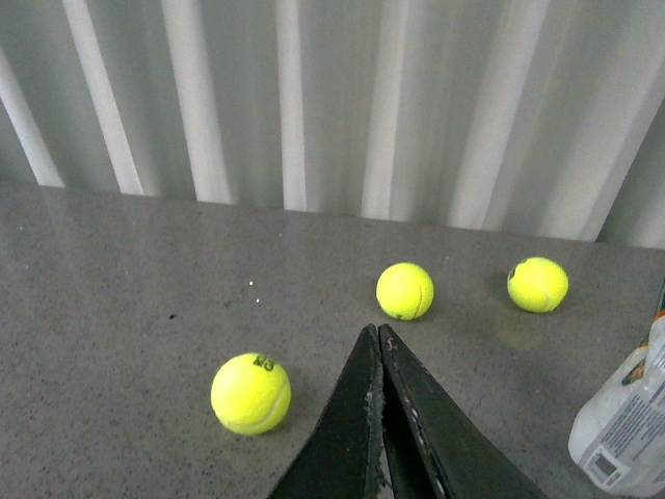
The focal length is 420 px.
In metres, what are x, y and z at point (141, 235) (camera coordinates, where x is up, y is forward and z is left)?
(0.031, 0.630, 0.290)

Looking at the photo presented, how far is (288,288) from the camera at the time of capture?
1.769 ft

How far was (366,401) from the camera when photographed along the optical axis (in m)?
0.07

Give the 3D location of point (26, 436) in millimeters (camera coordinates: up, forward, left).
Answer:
(-155, 354, 263)

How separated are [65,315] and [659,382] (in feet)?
1.85

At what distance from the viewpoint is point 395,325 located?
0.49 m

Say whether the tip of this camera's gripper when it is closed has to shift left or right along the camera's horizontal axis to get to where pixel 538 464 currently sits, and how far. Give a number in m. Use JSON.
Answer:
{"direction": "right", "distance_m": 0.170}

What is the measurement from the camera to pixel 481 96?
1.931 feet

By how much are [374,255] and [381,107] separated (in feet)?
0.71

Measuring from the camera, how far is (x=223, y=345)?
450 mm

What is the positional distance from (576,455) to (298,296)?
328 mm

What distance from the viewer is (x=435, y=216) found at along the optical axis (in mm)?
713

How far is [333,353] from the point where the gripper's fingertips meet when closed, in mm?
357

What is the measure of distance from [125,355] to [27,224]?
0.37 m

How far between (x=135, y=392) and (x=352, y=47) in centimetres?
50.8

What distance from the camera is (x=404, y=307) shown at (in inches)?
18.49

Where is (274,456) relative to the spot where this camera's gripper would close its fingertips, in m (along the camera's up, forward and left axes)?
(-0.148, 0.246, 0.057)

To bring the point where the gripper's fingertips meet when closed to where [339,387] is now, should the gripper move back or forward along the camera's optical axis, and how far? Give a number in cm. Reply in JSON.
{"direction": "back", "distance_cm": 2.6}

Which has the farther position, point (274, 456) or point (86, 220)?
point (86, 220)

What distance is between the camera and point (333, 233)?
26.15 inches

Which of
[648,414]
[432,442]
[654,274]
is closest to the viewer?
[432,442]

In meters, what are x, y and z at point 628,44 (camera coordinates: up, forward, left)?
(0.271, 0.527, -0.379)

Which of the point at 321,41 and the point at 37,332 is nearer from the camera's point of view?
the point at 37,332

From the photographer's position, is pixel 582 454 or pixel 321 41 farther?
pixel 321 41

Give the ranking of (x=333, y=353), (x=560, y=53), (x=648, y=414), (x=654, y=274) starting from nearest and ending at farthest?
(x=648, y=414) < (x=333, y=353) < (x=560, y=53) < (x=654, y=274)

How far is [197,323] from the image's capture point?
47.8cm

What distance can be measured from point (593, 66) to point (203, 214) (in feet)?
2.02
